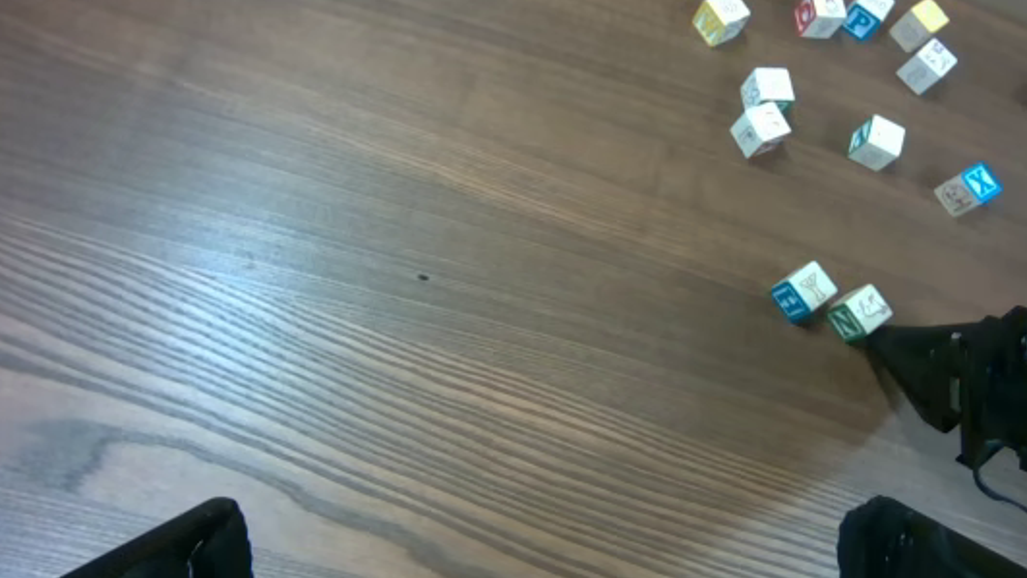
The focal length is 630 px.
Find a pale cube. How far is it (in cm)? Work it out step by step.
Position in the image: (807, 289)
Edges: (782, 308), (827, 274)
Size in the image = √((827 − 782)² + (308 − 274)²) = 56 px
Real size ≈ 4.1 cm
Distance from the camera = focal length × real size ÷ size in the image = 630 × 4.1 ÷ 56 = 46.1 cm
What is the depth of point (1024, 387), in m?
0.366
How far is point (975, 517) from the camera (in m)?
0.470
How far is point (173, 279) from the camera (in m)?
0.413
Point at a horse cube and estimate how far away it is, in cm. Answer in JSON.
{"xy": [720, 18], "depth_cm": 52.3}
